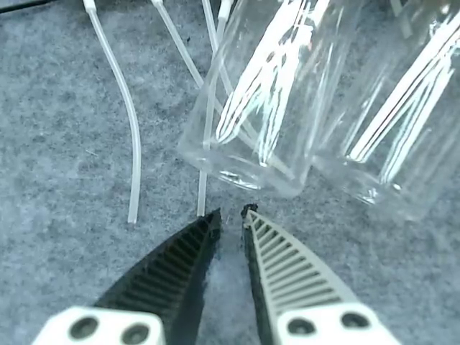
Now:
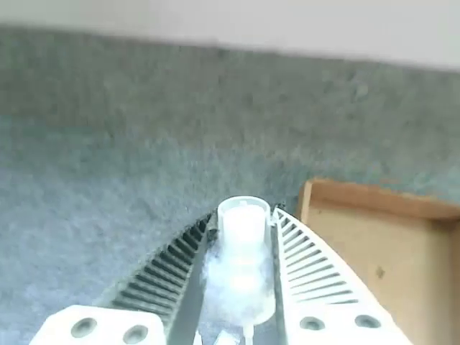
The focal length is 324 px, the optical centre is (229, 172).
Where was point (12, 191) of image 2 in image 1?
out of view
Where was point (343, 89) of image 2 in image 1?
out of view
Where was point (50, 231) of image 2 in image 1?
out of view
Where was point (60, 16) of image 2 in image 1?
out of view
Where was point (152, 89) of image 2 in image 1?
out of view
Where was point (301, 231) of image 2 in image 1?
on the gripper
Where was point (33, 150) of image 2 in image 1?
out of view
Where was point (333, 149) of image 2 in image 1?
out of view
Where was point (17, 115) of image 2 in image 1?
out of view
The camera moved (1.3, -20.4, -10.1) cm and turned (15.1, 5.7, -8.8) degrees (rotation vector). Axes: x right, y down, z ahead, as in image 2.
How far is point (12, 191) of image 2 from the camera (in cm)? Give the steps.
Match in image 1: out of view, so can't triangulate
Estimated depth: about 30.1 cm
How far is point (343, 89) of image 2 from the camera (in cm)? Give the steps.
Match in image 1: out of view, so can't triangulate
Estimated depth: about 33.9 cm
